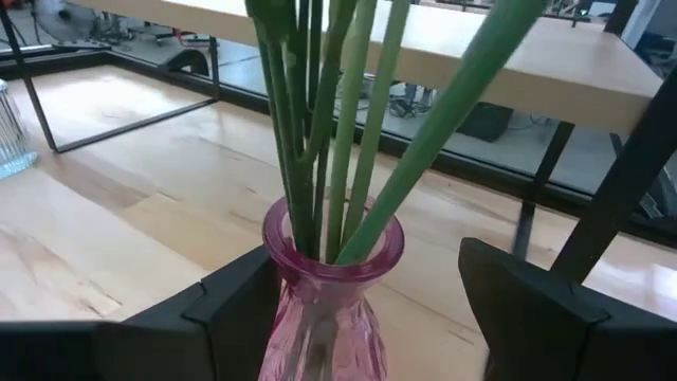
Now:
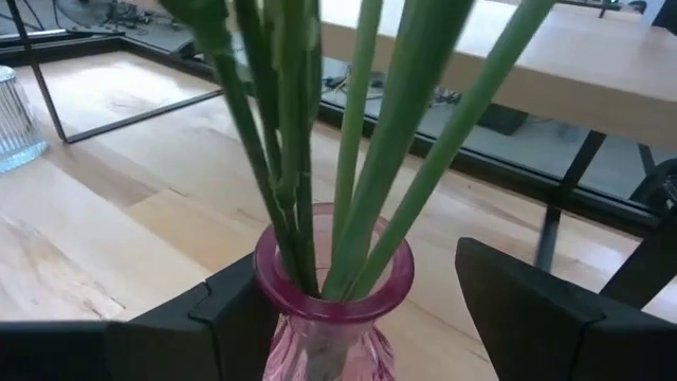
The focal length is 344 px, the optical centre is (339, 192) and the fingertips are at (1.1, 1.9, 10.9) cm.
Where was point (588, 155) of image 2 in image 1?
[557, 150]
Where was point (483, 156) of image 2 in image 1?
[464, 156]
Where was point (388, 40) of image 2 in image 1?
[377, 46]
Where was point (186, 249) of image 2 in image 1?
[181, 249]
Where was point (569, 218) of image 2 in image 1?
[543, 211]
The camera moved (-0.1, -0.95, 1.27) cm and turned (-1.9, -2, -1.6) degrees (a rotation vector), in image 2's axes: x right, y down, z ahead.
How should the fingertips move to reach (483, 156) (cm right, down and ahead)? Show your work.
Match in image 1: (464, 156)
Lens distortion: small
Without the rotation = (464, 156) rotated by (1.9, 2, 1.6) degrees = (479, 148)
Disparity in y = 148 - 156 = -8 px, too small to triangulate
Depth ≈ 33.4 cm
Right of the camera = (x - centre x) · depth / focal length = (483 - 339) · 33.4 / 344 = 14.0 cm
Down from the camera = (y - centre y) · depth / focal length = (156 - 192) · 33.4 / 344 = -3.5 cm
Offset = (right, down, depth) - fingertips = (14.0, -3.5, 33.4) - (1.1, 1.9, 10.9) = (12.9, -5.4, 22.5) cm
Between the fingers? no
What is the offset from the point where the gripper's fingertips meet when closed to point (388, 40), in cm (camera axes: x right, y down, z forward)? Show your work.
Match in image 1: (377, 46)
Lens distortion: small
Without the rotation = (377, 46) rotated by (1.9, 2, 1.6) degrees = (394, 33)
Disparity in y = 33 - 40 = -7 px, too small to triangulate
Depth ≈ 12.4 cm
Right of the camera = (x - centre x) · depth / focal length = (388 - 339) · 12.4 / 344 = 1.8 cm
Down from the camera = (y - centre y) · depth / focal length = (40 - 192) · 12.4 / 344 = -5.5 cm
Offset = (right, down, depth) - fingertips = (1.8, -5.5, 12.4) - (1.1, 1.9, 10.9) = (0.7, -7.4, 1.5) cm
Between the fingers? no
